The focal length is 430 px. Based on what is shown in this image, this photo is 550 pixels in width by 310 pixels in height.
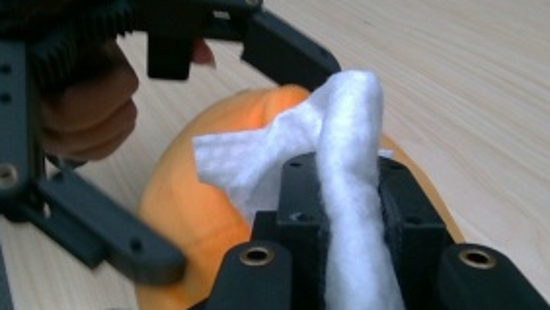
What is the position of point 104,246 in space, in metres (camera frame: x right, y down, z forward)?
(-0.044, 0.024, 0.112)

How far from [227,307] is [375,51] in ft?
1.122

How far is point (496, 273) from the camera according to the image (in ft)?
0.200

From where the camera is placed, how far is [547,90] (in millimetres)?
299

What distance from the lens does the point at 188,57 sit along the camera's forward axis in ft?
0.581

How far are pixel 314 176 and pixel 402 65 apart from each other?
285 millimetres

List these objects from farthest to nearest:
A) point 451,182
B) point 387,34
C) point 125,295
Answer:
1. point 387,34
2. point 451,182
3. point 125,295

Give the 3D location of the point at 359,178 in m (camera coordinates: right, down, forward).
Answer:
(0.018, 0.005, 0.088)

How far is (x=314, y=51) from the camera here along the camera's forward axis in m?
0.158

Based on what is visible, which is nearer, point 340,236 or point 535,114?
point 340,236

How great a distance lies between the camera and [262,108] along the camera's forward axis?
13.5 centimetres

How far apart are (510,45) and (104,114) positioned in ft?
1.060

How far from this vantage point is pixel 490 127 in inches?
11.06

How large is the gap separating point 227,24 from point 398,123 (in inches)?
6.83

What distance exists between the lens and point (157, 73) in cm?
18.3

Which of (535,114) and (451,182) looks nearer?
(451,182)

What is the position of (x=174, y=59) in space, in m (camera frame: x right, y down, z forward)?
(-0.041, -0.039, 0.177)

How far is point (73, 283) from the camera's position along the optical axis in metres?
0.243

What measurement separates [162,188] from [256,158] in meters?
0.030

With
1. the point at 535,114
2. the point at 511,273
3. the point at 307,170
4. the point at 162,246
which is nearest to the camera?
the point at 511,273

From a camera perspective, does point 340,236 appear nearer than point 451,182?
Yes

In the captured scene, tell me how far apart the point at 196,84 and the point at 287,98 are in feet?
0.797

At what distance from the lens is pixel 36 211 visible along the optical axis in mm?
113
